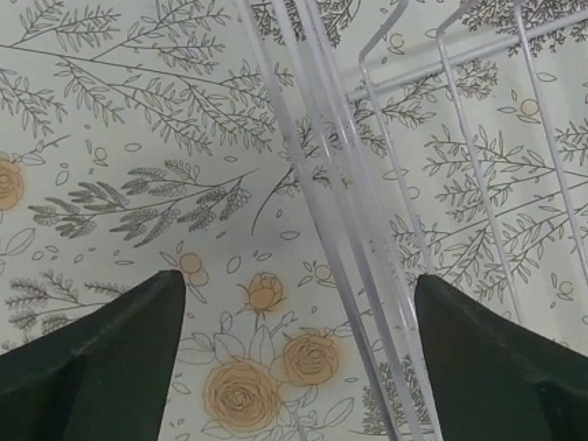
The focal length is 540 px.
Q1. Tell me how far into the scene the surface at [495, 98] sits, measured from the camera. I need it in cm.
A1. 23.1 centimeters.

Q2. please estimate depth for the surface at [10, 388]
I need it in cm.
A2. 7.0 centimeters.

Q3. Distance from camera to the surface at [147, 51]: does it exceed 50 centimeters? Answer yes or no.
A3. No.

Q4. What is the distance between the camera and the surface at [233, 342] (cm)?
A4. 26.4 centimeters.

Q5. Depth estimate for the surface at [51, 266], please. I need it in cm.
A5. 27.0 centimeters.

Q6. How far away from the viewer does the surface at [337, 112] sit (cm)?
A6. 24.0 centimeters.

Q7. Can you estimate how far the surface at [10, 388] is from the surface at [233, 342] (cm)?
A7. 19.8 centimeters.

